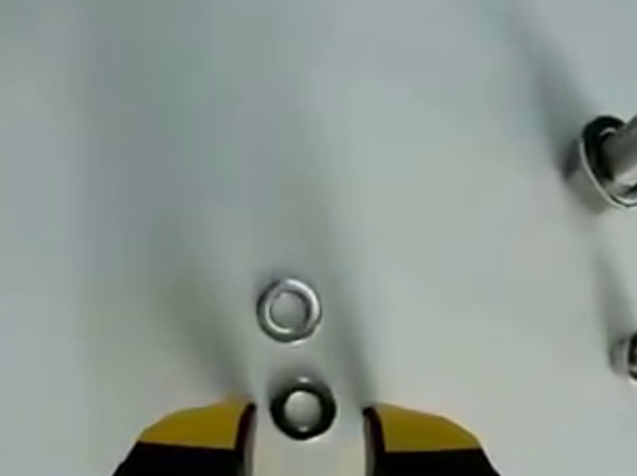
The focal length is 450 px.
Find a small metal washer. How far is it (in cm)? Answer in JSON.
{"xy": [285, 289], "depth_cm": 13.1}
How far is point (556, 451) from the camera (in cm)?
11.2
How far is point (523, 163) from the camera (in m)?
0.142
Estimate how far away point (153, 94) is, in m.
0.152
